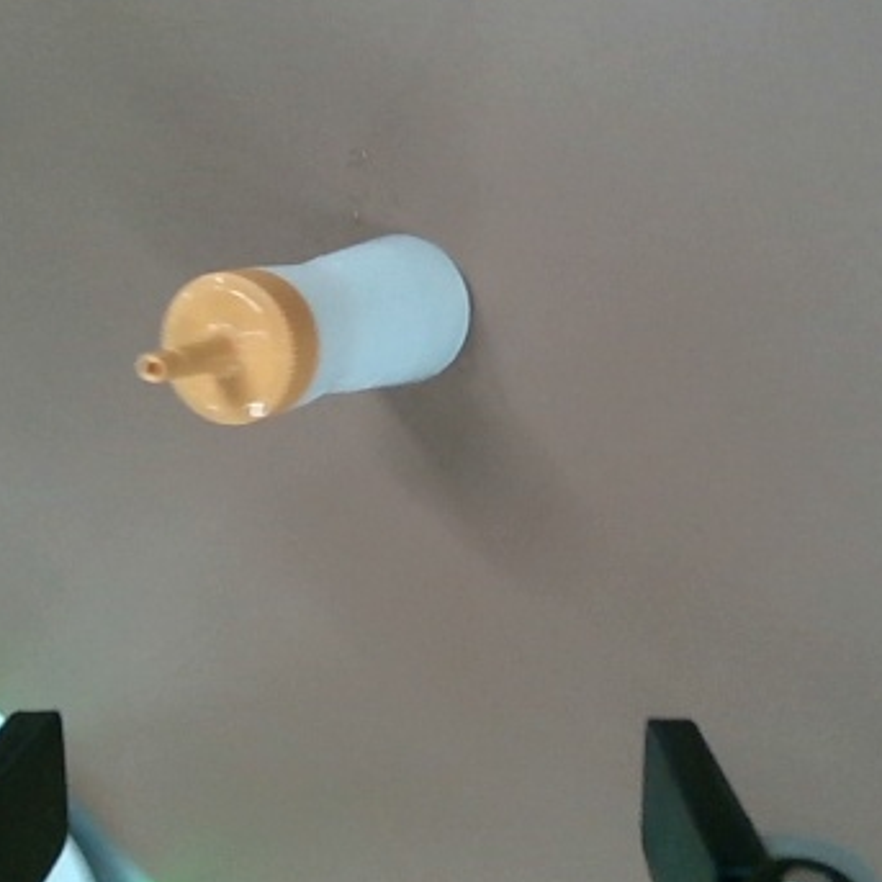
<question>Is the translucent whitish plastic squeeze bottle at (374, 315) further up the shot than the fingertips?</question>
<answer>yes</answer>
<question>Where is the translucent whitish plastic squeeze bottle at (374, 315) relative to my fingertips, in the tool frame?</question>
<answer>0.8 cm to the left, 5.7 cm up and 23.5 cm forward</answer>
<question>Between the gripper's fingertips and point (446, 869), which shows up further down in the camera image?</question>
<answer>point (446, 869)</answer>
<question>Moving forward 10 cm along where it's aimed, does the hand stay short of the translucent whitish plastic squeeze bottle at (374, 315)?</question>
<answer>yes</answer>
